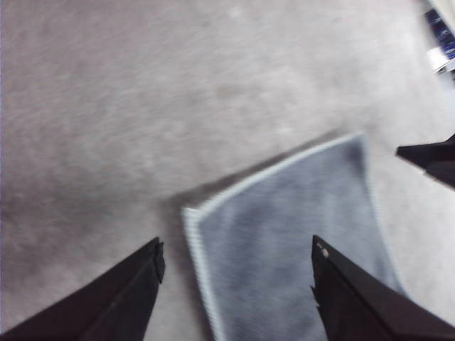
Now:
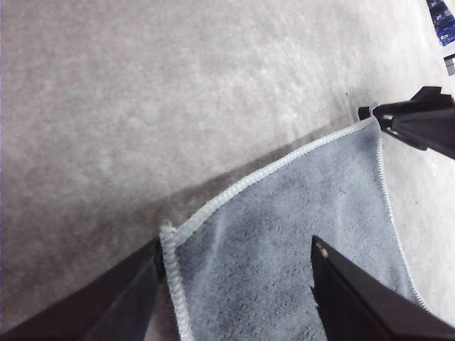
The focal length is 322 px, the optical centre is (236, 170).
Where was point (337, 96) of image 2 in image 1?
[328, 114]
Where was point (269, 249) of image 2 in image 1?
[269, 234]
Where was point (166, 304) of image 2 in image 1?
[189, 265]
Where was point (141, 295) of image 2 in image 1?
on the gripper
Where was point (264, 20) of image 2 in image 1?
[264, 54]
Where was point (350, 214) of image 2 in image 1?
[338, 212]
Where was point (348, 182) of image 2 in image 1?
[337, 185]
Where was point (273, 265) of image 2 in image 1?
[272, 246]
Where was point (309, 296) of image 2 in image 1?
[302, 275]
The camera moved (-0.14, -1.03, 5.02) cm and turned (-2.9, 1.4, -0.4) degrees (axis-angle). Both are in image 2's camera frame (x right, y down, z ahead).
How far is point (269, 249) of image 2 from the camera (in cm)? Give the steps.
Same point in image 1: (269, 234)
Lens distortion: small
Corrected for the turn = (269, 234) rotated by (2.9, -1.4, 0.4) degrees = (260, 217)
Shift in y = 217 - 249 = -32 px
Pixels from centre = 217 - 170 = 47 px
Depth = (focal length * move down - pixels from centre * move ahead) / shift = (322 * (-1.03) - 47 * 5.02) / (-32) = (-331.66 - 235.94) / (-32) = -567.6 / (-32) = 17.7 cm
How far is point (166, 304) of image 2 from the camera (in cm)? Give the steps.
Same point in image 1: (189, 265)
Lens distortion: small
Corrected for the turn = (189, 265) rotated by (2.9, -1.4, 0.4) degrees = (181, 248)
Shift in y = 248 - 304 = -56 px
Pixels from centre = 248 - 170 = 78 px
Depth = (focal length * move down - pixels from centre * move ahead) / shift = (322 * (-1.03) - 78 * 5.02) / (-56) = (-331.66 - 391.56) / (-56) = -723.22 / (-56) = 12.9 cm
